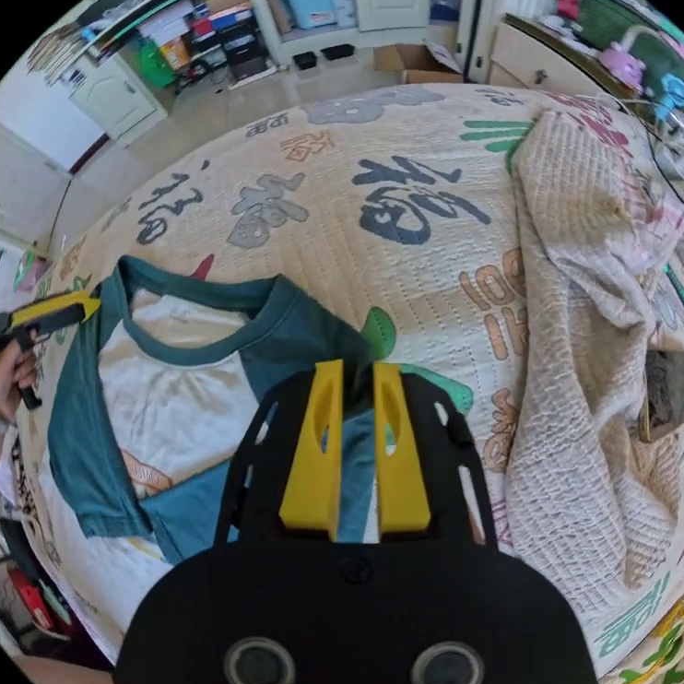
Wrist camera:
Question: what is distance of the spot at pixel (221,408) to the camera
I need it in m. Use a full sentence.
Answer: The spot at pixel (221,408) sits 0.164 m from the camera.

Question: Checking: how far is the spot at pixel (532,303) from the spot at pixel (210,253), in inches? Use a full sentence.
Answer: The 3D distance between the spot at pixel (532,303) and the spot at pixel (210,253) comes to 9.1 in.

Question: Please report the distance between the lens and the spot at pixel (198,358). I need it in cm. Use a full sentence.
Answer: Measured from the camera, the spot at pixel (198,358) is 17.2 cm away.

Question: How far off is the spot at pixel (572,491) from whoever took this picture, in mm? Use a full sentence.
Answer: The spot at pixel (572,491) is at a depth of 90 mm.

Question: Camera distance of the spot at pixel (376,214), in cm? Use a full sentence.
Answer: The spot at pixel (376,214) has a depth from the camera of 17.4 cm.

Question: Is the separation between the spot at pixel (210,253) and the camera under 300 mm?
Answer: Yes

